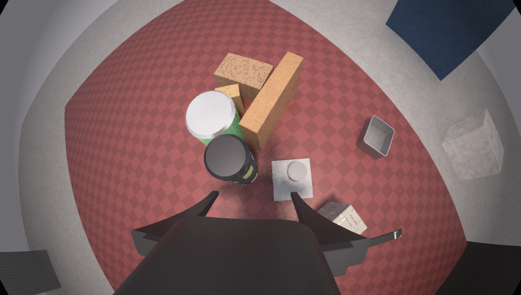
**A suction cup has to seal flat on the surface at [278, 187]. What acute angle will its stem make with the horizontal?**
90 deg

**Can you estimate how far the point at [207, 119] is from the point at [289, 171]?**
14.4cm

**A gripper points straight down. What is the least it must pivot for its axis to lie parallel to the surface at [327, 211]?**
0 deg

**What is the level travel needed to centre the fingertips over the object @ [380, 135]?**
24.2cm

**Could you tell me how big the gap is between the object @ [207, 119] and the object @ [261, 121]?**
0.8cm

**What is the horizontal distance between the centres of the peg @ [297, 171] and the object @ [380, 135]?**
17.7cm

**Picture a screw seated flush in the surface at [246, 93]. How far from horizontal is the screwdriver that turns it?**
0 deg

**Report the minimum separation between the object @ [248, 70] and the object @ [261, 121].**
1.7cm

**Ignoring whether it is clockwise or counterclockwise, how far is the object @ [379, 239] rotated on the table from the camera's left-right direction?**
5 deg

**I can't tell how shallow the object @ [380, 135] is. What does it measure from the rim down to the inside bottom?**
3.3cm

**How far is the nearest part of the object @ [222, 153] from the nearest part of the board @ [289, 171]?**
2.4cm

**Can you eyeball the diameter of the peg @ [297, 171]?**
3.0cm

